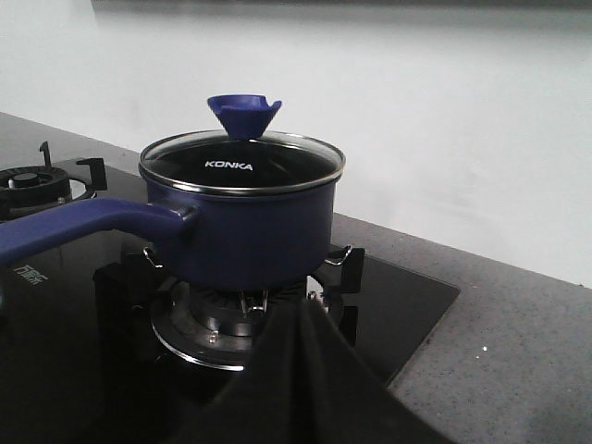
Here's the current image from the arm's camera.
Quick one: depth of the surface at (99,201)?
261 millimeters
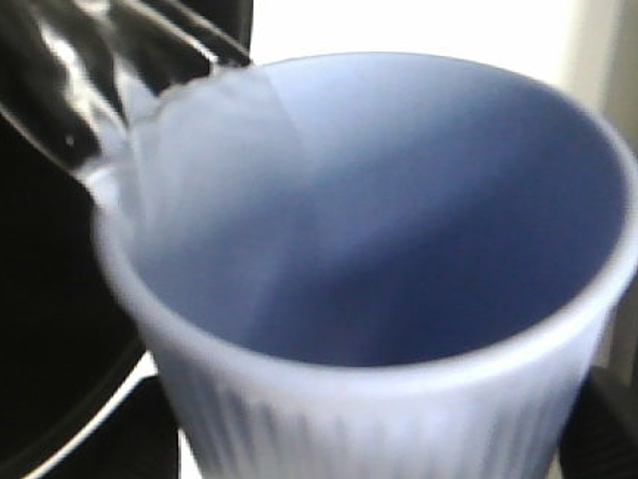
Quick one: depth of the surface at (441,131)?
156 millimeters
